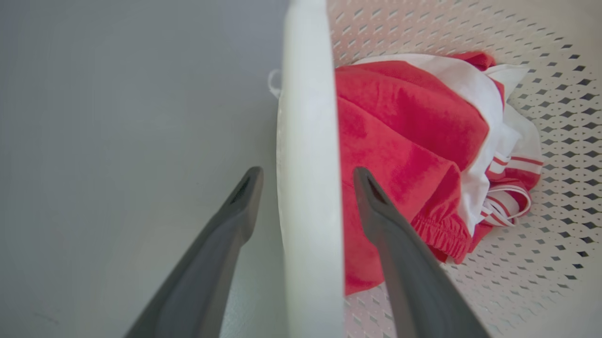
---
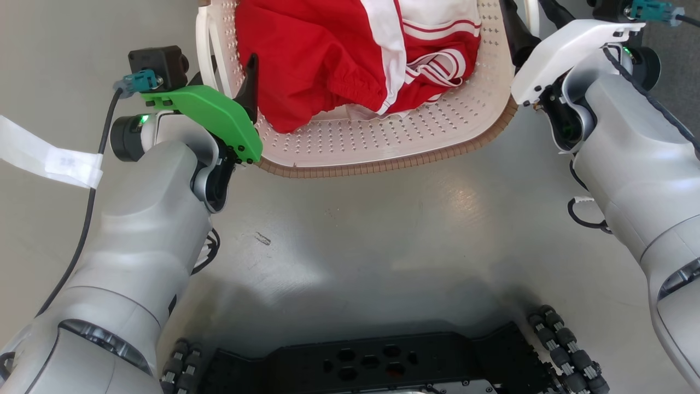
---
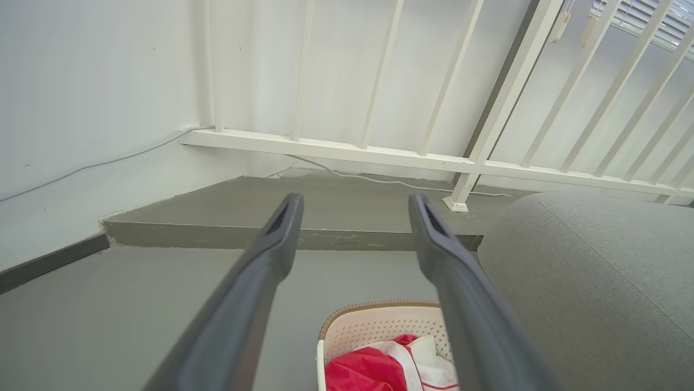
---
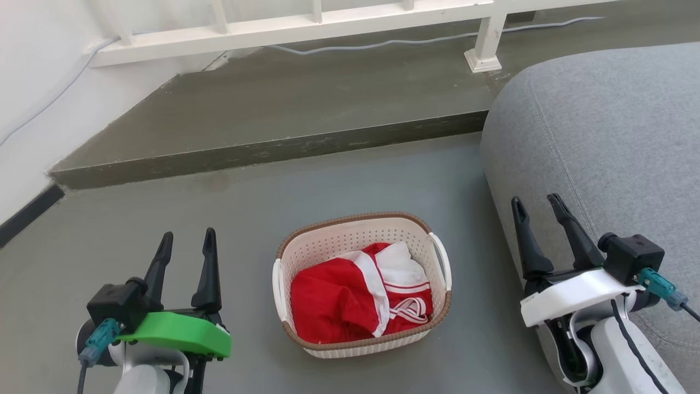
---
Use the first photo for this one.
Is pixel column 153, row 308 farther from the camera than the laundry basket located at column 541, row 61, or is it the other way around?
the laundry basket located at column 541, row 61
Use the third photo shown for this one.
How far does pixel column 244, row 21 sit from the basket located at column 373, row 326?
770 millimeters
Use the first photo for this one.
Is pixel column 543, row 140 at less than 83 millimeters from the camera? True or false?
false
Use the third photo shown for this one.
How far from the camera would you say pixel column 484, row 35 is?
880 millimeters
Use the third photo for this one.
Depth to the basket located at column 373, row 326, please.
516 millimeters
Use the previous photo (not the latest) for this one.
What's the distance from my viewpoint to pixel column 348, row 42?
792 millimeters
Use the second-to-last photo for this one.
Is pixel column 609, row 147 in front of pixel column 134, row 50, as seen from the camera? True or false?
false
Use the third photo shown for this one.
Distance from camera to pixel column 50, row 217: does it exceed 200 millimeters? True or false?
true
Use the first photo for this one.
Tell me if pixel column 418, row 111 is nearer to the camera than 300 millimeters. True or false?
true
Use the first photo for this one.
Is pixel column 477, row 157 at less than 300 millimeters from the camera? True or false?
true
